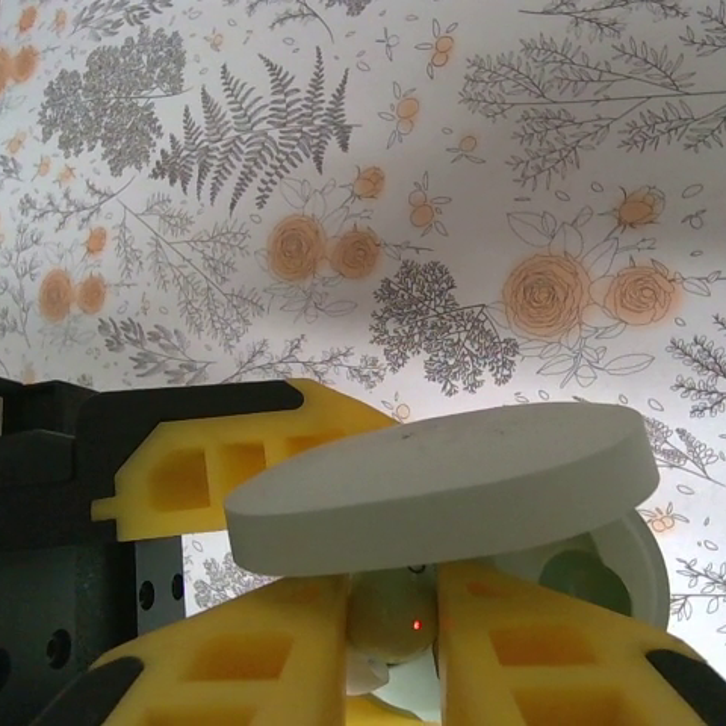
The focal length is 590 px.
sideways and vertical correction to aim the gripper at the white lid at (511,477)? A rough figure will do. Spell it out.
right twelve millimetres; up thirty-four millimetres
